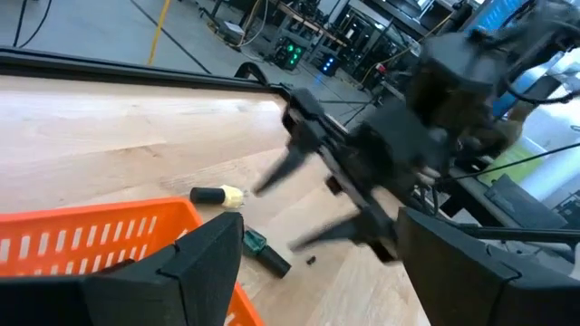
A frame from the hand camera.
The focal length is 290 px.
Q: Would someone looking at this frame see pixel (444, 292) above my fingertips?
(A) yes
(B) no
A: (B)
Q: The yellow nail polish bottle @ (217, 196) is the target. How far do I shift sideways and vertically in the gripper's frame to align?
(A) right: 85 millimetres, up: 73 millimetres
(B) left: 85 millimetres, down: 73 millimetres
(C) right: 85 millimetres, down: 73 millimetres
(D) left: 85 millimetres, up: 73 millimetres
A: (B)
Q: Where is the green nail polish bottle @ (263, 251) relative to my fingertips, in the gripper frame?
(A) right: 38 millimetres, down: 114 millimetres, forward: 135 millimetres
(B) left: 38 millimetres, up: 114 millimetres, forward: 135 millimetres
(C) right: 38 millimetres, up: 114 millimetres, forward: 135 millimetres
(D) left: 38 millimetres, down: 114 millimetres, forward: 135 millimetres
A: (D)
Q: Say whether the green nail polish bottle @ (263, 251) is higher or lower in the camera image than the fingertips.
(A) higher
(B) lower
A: (B)
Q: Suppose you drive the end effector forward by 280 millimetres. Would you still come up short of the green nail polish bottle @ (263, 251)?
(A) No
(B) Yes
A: (A)
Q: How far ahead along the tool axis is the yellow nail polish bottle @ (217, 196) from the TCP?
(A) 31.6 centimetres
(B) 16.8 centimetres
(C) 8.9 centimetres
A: (B)
